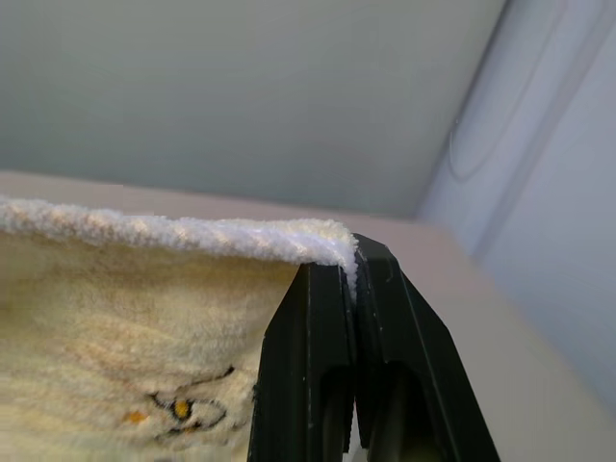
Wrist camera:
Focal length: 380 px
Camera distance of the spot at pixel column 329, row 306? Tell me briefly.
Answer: Around 6.8 centimetres.
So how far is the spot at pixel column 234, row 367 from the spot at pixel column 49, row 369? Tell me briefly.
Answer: roughly 5.6 centimetres
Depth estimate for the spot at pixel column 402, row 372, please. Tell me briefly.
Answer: Somewhere near 6.1 centimetres.
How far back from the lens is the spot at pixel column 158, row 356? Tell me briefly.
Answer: Approximately 10.7 centimetres.
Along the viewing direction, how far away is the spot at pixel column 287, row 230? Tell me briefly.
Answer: 8.4 centimetres or so.
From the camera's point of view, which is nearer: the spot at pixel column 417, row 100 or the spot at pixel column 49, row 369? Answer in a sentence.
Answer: The spot at pixel column 49, row 369 is the nearer one.
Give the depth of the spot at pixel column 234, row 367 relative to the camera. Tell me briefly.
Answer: About 11.0 centimetres.
